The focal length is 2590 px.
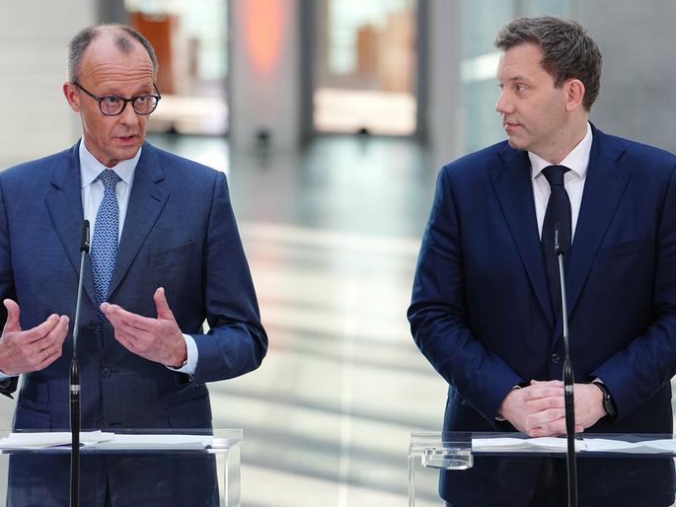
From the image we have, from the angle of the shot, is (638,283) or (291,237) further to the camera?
(291,237)

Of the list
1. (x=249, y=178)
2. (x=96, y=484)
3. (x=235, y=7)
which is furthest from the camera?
(x=235, y=7)

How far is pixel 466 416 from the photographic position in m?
6.33

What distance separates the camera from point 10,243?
618 cm

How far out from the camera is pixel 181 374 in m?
6.04

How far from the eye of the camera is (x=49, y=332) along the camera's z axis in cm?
546

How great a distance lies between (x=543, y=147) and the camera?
6.15m

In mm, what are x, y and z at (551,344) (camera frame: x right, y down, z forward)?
(503, 215, 6121)

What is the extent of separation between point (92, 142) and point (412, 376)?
919cm

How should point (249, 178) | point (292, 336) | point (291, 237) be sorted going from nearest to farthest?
point (292, 336), point (291, 237), point (249, 178)

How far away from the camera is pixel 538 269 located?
6106 mm

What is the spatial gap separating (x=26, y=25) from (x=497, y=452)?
112 ft

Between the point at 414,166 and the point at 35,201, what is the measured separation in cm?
3543

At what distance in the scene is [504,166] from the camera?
20.7ft

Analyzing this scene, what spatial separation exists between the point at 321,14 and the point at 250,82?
675cm

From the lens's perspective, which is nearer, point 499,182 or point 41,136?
point 499,182

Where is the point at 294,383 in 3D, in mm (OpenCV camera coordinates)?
(-250, 748, 14946)

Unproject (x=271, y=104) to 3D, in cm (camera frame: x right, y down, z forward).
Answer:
(-124, -279, 4846)

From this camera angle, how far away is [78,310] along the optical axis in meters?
5.16

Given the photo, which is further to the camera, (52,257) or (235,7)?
(235,7)

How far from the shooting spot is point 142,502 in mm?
5386

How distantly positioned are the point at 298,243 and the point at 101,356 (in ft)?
59.4

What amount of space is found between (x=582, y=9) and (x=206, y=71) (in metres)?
23.6
